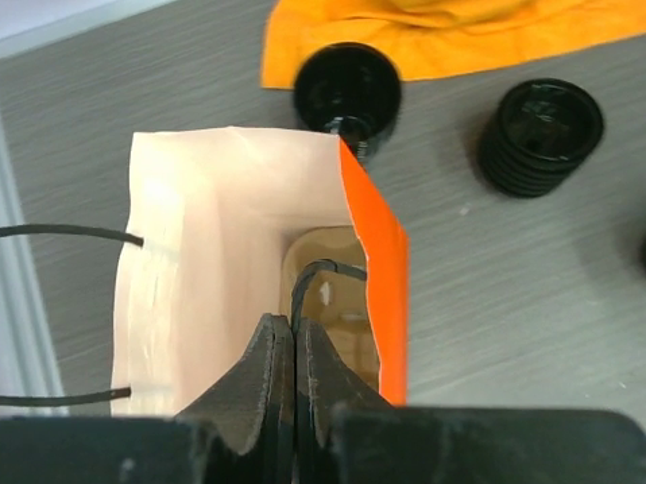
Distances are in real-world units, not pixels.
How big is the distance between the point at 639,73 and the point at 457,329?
0.324 metres

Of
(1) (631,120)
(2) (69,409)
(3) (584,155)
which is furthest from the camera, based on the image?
(1) (631,120)

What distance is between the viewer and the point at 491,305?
1.660ft

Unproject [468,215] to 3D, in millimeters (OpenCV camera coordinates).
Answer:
(142, -26, 525)

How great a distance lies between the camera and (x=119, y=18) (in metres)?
0.586

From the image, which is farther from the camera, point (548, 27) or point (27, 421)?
point (548, 27)

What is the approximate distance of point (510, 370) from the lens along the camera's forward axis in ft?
1.616

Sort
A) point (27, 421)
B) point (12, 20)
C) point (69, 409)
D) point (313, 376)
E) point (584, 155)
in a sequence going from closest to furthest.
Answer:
point (27, 421), point (313, 376), point (584, 155), point (69, 409), point (12, 20)

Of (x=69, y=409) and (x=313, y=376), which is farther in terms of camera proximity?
(x=69, y=409)

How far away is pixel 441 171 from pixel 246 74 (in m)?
0.229

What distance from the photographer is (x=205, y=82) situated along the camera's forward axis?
0.565 metres

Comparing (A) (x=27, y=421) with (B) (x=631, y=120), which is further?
(B) (x=631, y=120)

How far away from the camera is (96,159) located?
0.550m

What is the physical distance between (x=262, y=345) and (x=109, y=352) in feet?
1.463

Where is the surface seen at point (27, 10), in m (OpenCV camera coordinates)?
(-0.324, -0.254, 0.573)

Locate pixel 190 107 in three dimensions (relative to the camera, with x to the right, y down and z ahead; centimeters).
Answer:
(-14.0, -14.2, 55.9)

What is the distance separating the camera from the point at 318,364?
103 millimetres

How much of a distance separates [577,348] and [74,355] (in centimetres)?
48.2

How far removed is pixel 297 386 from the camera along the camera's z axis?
9.3cm

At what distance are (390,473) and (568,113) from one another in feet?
1.665

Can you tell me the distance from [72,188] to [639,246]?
0.569 meters

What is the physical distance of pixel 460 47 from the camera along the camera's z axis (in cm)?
55.4

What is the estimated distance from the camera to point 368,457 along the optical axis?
0.106 ft
